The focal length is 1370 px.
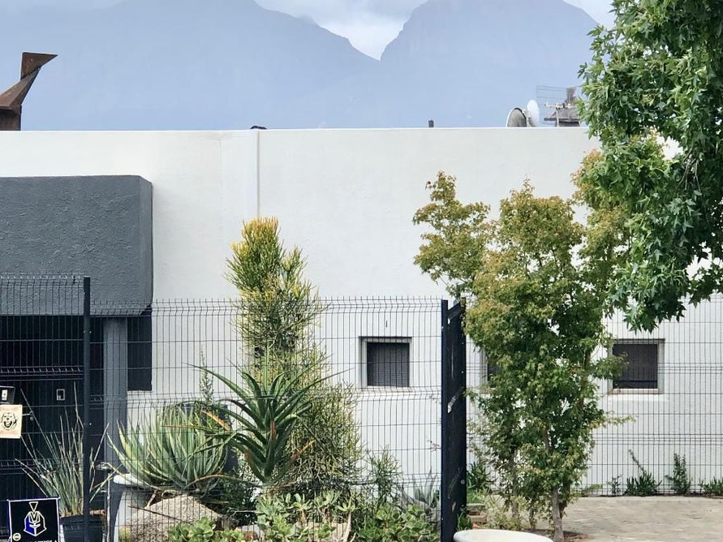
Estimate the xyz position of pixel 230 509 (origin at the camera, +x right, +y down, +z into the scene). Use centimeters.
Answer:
(-127, 231, 1322)

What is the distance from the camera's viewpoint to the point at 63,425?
1452 centimetres

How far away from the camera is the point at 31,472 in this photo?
13685mm

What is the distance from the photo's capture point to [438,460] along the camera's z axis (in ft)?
57.5

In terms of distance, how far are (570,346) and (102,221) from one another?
5661 millimetres

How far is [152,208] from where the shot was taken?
58.9 ft

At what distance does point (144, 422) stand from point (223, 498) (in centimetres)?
112

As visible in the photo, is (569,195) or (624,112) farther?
(569,195)

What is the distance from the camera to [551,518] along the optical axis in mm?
15271

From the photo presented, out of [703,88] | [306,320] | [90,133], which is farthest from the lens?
[90,133]

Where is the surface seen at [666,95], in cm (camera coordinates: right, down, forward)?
(286, -165, 1301)

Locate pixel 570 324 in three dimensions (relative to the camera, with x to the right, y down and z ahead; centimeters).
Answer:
(214, 54, 1418)

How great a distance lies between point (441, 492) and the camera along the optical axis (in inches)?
517

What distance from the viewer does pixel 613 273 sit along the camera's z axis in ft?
45.1

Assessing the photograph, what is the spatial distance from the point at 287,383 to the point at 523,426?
2715mm

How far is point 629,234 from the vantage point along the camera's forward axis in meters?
14.2

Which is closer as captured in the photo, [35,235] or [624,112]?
[624,112]

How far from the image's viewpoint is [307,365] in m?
13.9

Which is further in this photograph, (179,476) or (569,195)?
(569,195)

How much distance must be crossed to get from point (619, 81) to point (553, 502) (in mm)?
4526

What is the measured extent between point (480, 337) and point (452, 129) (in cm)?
486

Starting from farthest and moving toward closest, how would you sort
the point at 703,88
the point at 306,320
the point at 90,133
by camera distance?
1. the point at 90,133
2. the point at 306,320
3. the point at 703,88

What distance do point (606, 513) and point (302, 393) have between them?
5.30 m
